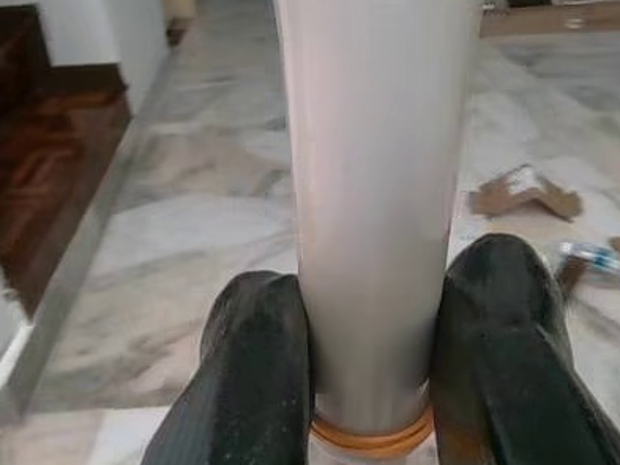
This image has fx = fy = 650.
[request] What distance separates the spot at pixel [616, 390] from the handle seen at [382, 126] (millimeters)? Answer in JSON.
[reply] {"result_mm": 1129}
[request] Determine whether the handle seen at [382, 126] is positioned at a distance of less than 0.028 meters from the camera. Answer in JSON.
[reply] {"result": false}
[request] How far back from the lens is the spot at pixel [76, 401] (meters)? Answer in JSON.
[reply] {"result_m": 1.102}
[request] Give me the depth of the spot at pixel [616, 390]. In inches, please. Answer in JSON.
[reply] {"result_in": 41.1}
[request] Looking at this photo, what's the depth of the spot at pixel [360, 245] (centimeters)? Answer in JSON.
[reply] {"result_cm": 7.9}
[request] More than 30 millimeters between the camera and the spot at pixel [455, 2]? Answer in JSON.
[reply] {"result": true}
